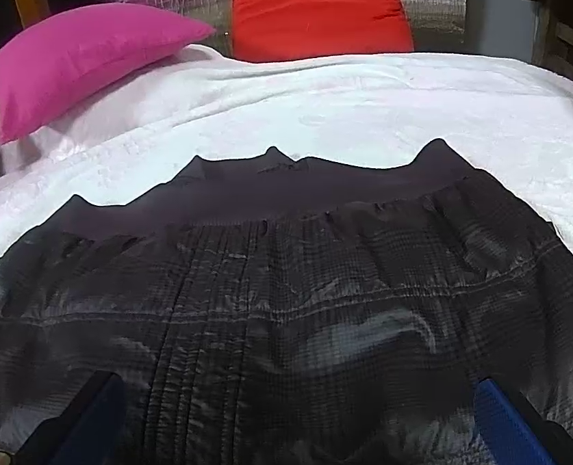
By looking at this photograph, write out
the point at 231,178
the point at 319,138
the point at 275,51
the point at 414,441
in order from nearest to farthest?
the point at 414,441, the point at 231,178, the point at 319,138, the point at 275,51

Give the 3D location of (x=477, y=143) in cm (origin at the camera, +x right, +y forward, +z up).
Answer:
(23.5, 48.0, 11.1)

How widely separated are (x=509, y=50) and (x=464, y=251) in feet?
3.187

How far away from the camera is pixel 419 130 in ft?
1.685

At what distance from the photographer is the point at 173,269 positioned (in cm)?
30.7

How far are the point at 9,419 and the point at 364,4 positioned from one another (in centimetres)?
89.3

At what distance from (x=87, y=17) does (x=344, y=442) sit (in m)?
0.760

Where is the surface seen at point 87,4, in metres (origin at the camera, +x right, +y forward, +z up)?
(-0.547, 0.956, 0.632)

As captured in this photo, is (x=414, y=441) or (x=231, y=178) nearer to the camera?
(x=414, y=441)

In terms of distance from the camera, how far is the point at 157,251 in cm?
33.4

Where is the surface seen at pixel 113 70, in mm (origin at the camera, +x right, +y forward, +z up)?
(-276, 605, 261)

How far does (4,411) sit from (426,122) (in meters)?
0.557

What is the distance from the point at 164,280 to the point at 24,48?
57.7 cm

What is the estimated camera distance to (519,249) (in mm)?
252

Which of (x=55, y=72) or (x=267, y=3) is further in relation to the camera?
(x=267, y=3)

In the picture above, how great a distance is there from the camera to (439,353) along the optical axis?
0.703ft

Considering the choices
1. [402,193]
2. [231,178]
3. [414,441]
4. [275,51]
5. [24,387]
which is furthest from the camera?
[275,51]

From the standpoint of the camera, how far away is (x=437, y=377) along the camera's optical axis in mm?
202

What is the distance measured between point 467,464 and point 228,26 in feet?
3.583

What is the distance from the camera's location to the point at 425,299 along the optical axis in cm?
24.8

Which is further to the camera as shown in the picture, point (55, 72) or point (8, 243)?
point (55, 72)

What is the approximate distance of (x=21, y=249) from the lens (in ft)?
1.240

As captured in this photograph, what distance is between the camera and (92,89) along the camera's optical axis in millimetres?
616
